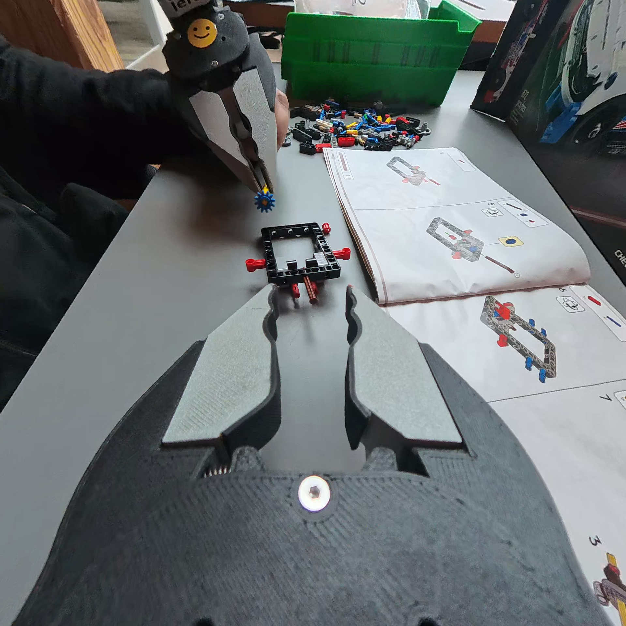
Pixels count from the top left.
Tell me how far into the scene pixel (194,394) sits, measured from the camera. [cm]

around 7.4 cm

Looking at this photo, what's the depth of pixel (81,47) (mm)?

around 622 mm

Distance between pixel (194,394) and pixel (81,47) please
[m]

around 0.995 m

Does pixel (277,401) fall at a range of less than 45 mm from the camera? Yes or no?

no

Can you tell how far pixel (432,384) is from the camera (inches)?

around 3.0 in

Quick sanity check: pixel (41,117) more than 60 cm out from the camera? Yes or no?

no

